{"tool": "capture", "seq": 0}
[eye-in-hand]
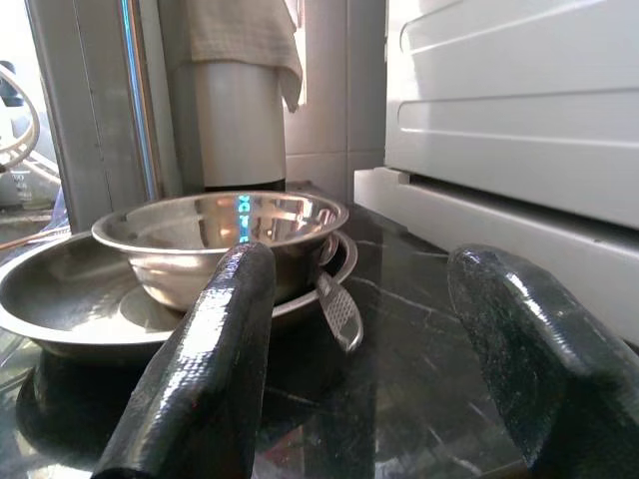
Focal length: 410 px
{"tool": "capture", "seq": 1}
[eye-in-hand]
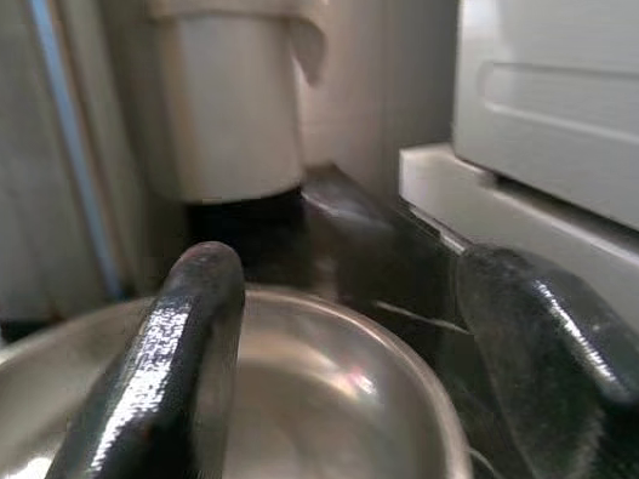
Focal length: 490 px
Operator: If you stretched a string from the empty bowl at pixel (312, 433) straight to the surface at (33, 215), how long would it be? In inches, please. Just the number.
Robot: 7.3
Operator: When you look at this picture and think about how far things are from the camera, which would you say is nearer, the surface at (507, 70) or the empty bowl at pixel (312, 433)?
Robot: empty bowl at pixel (312, 433)
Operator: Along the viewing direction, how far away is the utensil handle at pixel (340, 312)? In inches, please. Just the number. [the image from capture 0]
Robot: 5.6
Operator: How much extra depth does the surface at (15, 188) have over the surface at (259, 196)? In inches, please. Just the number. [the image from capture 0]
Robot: 8.7
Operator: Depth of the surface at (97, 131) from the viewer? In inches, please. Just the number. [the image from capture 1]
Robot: 9.6
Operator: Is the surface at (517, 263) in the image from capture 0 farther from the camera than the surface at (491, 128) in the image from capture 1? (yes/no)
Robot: No
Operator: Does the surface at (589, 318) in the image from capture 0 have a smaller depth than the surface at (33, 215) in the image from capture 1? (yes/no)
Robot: Yes
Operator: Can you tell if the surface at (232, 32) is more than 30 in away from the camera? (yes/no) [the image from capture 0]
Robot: No
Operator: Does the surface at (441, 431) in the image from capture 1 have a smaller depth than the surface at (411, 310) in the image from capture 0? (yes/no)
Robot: Yes
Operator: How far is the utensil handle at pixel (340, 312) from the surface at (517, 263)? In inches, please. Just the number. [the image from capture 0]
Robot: 2.9
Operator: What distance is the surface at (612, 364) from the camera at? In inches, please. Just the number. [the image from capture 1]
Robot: 2.4
